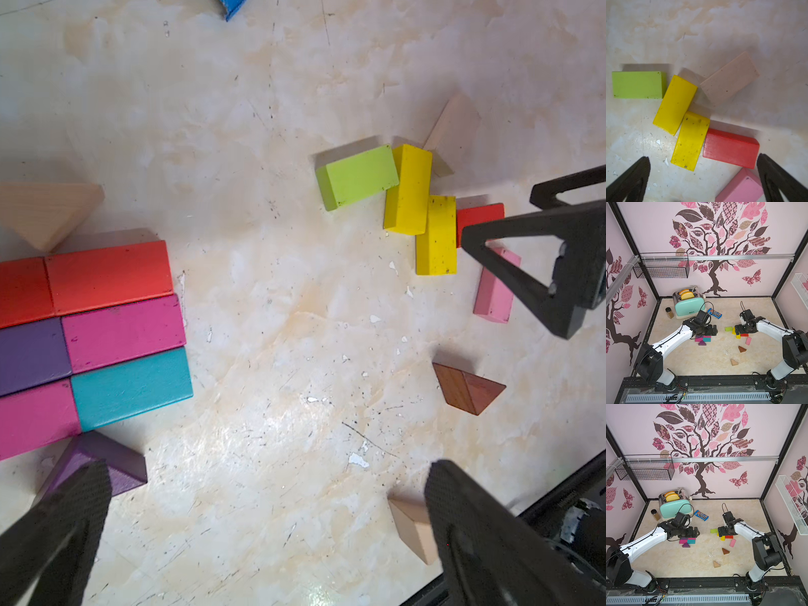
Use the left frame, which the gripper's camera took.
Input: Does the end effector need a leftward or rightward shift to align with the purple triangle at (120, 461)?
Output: Left!
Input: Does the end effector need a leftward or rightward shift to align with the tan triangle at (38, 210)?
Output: Left!
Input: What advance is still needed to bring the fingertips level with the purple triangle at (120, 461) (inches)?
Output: Looks like 2.3 inches.
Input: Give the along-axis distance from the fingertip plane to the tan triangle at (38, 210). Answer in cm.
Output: The tan triangle at (38, 210) is 9.0 centimeters ahead.
